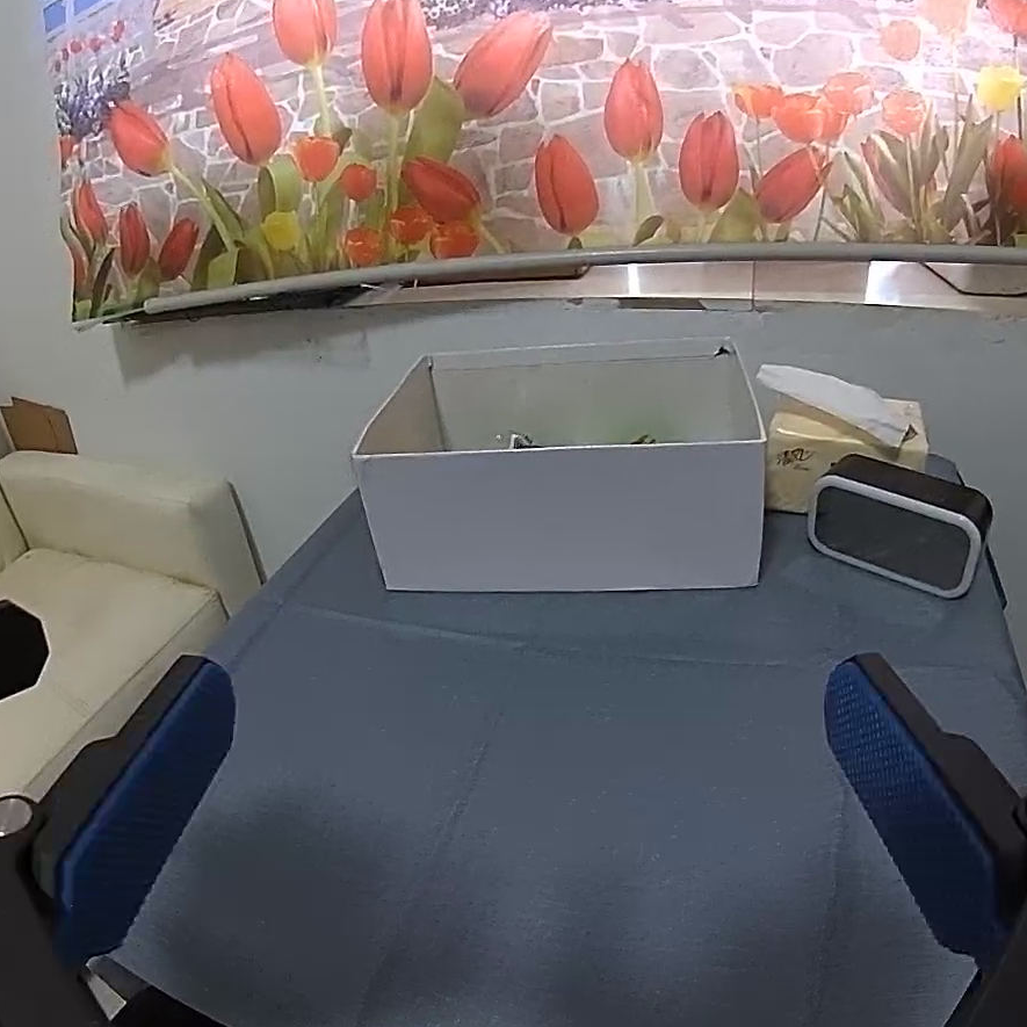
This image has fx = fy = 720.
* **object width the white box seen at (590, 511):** 280 mm
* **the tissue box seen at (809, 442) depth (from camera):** 534 mm
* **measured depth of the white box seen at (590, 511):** 483 mm
